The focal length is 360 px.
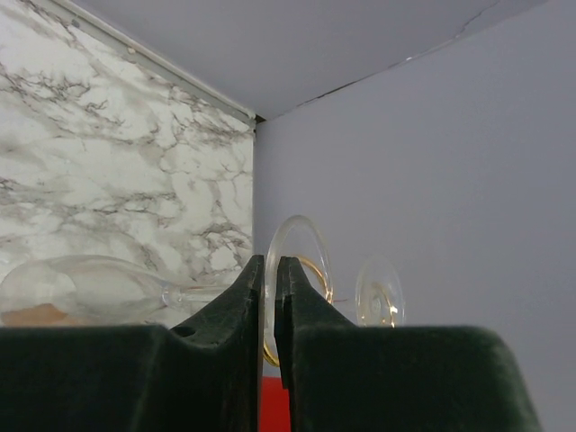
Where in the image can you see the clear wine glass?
(91,288)

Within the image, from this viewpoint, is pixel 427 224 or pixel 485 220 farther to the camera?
pixel 427 224

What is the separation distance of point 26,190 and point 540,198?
598 mm

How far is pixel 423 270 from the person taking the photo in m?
0.511

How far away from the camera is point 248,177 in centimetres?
67.7

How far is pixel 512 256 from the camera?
1.458ft

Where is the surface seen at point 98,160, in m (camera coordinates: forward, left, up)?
(0.444, 0.241, 0.072)

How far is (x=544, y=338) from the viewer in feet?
1.334

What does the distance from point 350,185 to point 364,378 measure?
1.943 feet

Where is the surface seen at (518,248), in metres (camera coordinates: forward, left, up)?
(0.442, -0.288, -0.039)

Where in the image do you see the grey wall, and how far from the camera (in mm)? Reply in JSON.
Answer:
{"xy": [449, 180], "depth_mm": 511}

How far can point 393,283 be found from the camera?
52.3cm

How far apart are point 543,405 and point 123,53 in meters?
0.696

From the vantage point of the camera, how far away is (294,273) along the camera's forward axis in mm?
119

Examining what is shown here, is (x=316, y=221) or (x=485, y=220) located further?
(x=316, y=221)

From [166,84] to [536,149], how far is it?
536 mm

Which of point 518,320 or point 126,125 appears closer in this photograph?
point 518,320

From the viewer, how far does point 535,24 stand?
473 millimetres

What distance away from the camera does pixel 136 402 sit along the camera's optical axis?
30 millimetres
